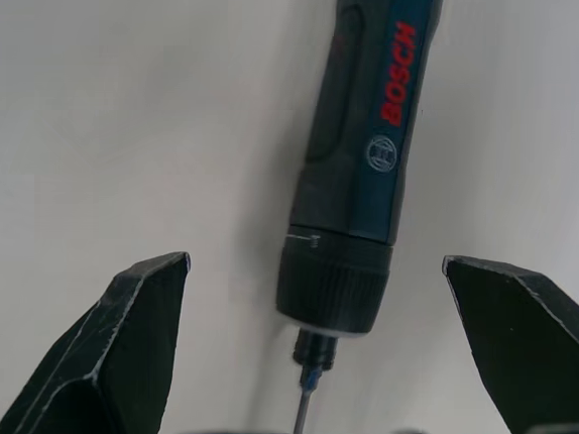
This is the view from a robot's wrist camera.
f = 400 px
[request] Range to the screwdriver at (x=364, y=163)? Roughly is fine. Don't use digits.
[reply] one hundred eighteen millimetres
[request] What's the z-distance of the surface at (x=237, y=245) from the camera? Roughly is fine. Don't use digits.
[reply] one hundred thirty-seven millimetres
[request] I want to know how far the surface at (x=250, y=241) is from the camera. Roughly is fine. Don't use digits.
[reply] one hundred thirty-seven millimetres
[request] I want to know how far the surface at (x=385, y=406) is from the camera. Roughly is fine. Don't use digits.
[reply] one hundred thirty millimetres
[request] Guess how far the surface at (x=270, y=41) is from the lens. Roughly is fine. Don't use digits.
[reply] one hundred thirty-eight millimetres
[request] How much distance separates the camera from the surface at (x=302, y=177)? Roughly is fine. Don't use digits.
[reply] one hundred twenty-one millimetres
